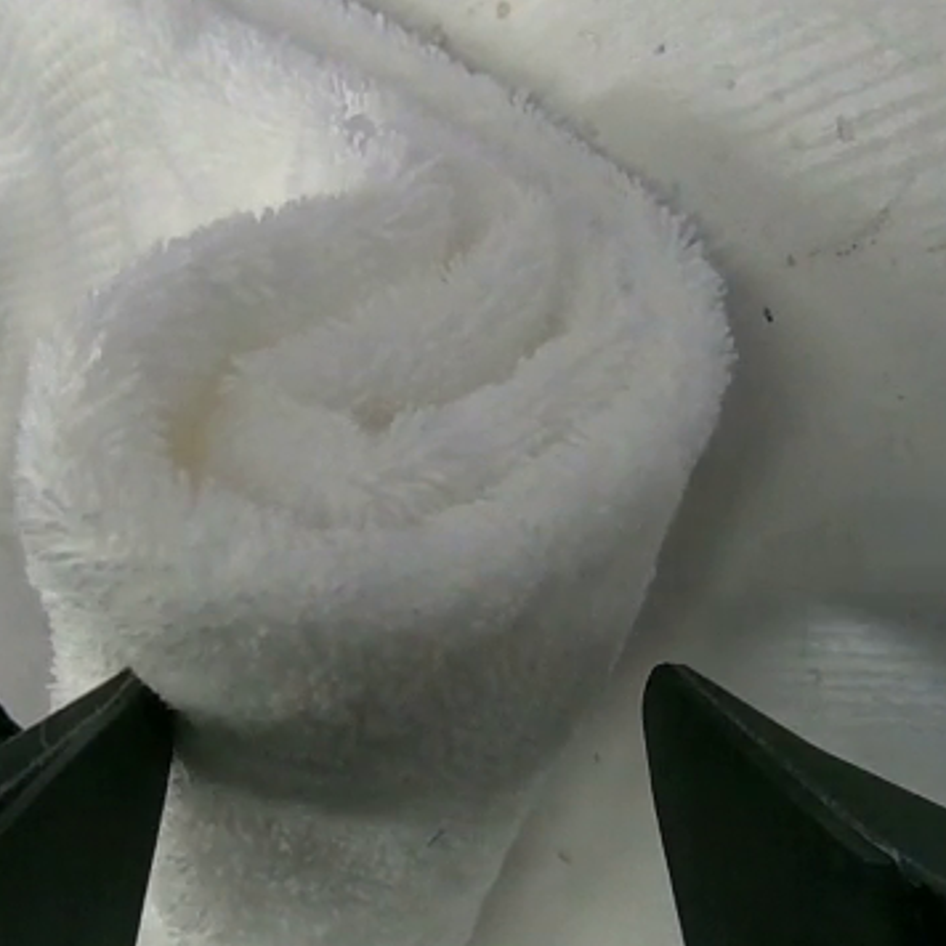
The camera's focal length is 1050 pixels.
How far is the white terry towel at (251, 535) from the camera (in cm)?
13.5
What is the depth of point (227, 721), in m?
0.14
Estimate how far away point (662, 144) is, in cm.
15.5
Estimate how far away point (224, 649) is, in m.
0.12
